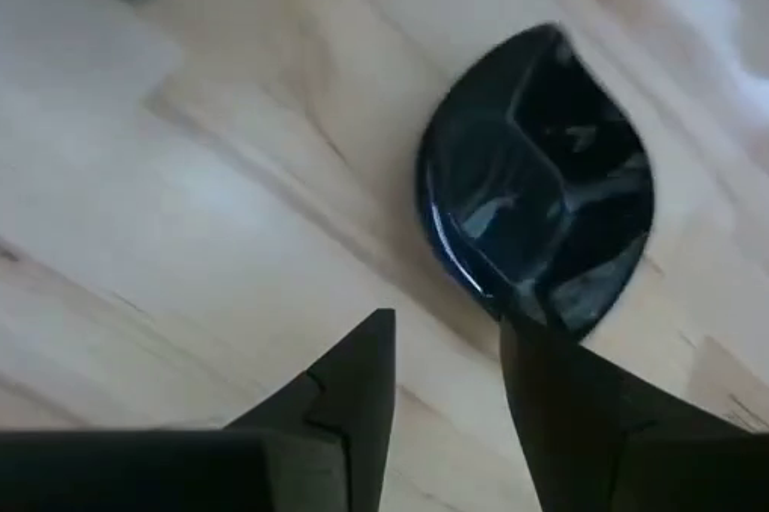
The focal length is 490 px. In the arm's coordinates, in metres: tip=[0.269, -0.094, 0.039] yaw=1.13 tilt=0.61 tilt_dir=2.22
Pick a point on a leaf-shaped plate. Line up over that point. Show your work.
Leaf-shaped plate: pixel (538, 183)
Where the gripper would land: (389, 330)
Error right in the image: about 0.043 m
Error up in the image: about 0.046 m
Image right, in the arm's axes = (cos(yaw), sin(yaw)) = (cos(1.13), sin(1.13)) = (0.427, 0.904)
Image up, in the arm's axes = (-sin(yaw), cos(yaw)) = (-0.904, 0.427)
Move = error right * image right + error up * image up = 0.043 * (0.427, 0.904) + 0.046 * (-0.904, 0.427) = (-0.023, 0.059) m
Goal = tip + move = (0.269, -0.094) + (-0.023, 0.059) = (0.246, -0.035) m
Distance to move = sqrt((-0.023)^2 + 0.059^2) = 0.063 m
Lined up already (within 0.02 m)? 0.063 >= 0.02, so no
